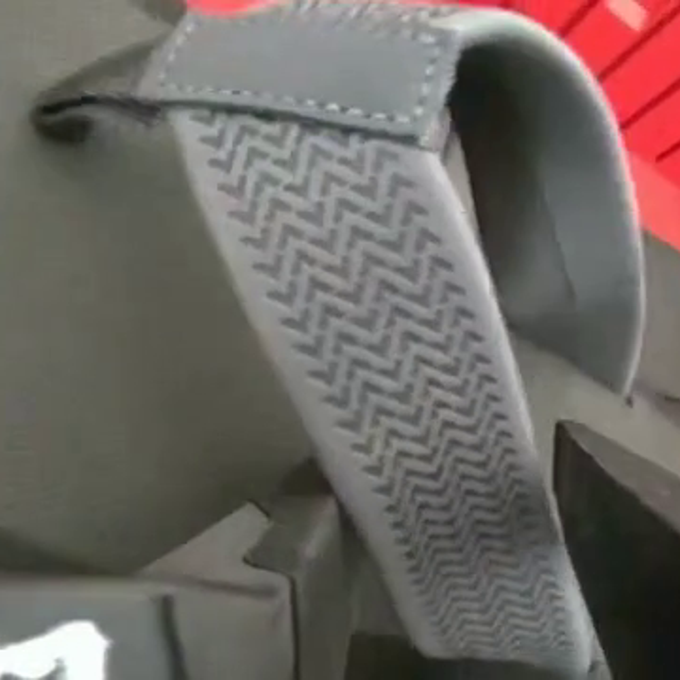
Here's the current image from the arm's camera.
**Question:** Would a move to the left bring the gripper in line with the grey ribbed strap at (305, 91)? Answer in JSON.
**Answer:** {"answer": true}

